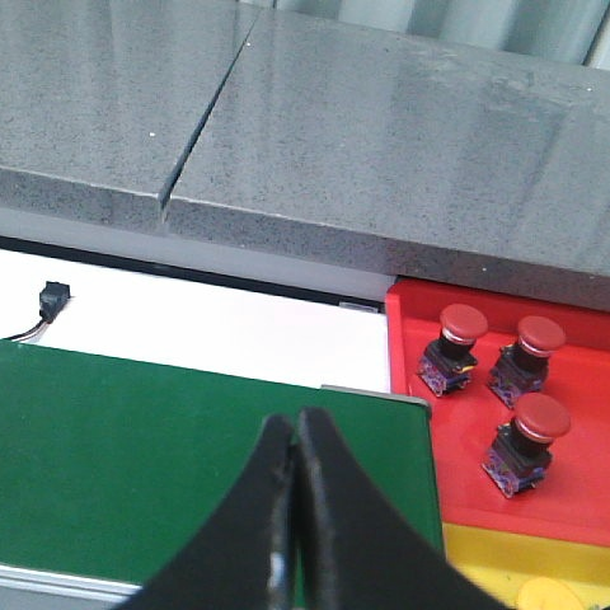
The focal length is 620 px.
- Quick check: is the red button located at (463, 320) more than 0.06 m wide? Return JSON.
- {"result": false}
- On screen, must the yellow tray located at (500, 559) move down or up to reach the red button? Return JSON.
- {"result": "up"}
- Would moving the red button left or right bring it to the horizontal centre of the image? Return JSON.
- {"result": "left"}
